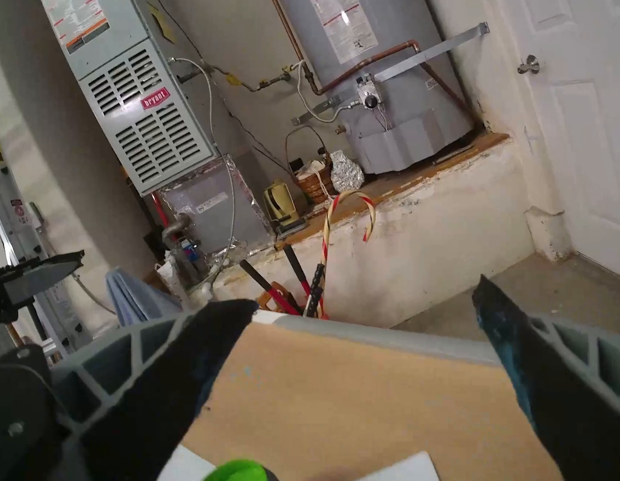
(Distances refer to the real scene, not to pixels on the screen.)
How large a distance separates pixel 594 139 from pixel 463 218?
631 mm

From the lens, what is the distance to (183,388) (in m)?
0.09

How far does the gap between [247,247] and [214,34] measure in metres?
1.20

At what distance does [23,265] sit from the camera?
38.9 cm

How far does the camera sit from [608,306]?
1088mm

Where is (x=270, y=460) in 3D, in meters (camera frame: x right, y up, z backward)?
(-0.041, -0.214, -0.345)

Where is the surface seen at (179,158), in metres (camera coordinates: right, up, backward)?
(-0.520, 0.316, -1.421)

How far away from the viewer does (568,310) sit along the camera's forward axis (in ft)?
3.88

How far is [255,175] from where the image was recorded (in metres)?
1.84

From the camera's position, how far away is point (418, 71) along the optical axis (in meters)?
1.40

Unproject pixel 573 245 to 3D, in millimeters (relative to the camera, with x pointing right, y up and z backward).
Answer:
(1143, -37, -1380)

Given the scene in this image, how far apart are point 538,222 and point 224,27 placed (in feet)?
6.26

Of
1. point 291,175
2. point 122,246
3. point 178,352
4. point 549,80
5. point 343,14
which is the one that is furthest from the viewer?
point 291,175

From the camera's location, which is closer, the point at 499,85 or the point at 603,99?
the point at 603,99

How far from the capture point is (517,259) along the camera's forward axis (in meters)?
1.58

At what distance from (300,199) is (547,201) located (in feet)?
3.95

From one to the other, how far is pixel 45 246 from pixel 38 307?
37.4 centimetres

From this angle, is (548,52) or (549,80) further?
(549,80)

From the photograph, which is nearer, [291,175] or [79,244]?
[79,244]

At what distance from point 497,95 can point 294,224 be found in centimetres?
105.1

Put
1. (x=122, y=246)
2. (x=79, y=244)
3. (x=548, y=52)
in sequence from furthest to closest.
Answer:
(x=122, y=246), (x=79, y=244), (x=548, y=52)

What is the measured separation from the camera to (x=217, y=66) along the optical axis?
1937mm

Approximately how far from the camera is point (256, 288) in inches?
62.23
